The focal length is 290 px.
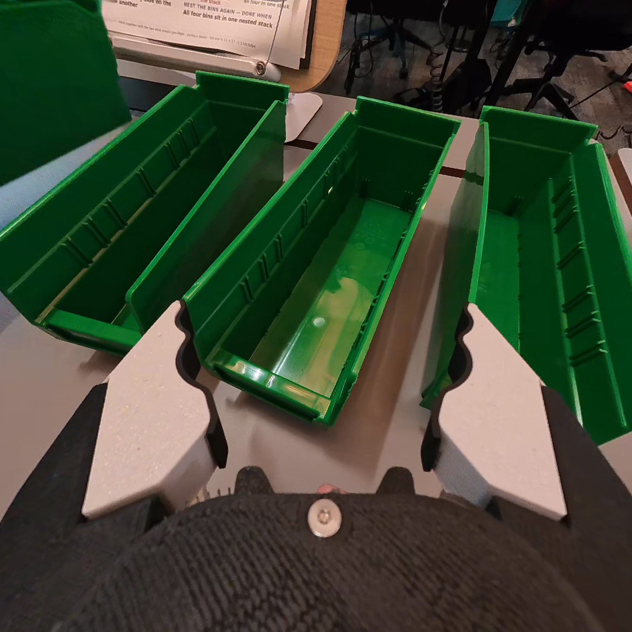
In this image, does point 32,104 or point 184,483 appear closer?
point 184,483

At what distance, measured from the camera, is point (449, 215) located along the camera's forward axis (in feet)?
1.148

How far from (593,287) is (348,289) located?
0.187 meters

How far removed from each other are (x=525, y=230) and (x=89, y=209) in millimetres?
422

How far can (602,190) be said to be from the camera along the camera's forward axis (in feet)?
0.719

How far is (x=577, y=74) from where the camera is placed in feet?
7.418

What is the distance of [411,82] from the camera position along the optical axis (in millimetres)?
2101

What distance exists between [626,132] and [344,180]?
2.713m

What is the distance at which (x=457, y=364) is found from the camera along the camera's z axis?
0.098m

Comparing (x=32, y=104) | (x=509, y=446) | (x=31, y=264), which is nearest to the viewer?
(x=509, y=446)

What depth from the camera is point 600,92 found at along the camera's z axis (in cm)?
212.1

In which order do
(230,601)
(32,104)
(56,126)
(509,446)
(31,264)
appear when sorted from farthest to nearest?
(56,126)
(32,104)
(31,264)
(509,446)
(230,601)

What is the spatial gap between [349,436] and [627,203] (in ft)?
1.612

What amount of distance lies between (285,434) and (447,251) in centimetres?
24.0

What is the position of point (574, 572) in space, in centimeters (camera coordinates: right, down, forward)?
(4.2, 4.2, 4.5)

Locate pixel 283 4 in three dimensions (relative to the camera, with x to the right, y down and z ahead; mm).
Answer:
(-30, -308, 287)

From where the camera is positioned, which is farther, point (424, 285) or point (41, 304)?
point (424, 285)

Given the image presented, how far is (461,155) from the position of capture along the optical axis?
1.369ft

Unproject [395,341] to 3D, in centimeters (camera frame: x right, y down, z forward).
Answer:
(7.4, 2.3, 26.1)

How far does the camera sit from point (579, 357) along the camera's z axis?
0.188m

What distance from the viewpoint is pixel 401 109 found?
280 millimetres

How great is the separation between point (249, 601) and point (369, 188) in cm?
37.8

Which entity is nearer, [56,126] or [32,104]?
[32,104]
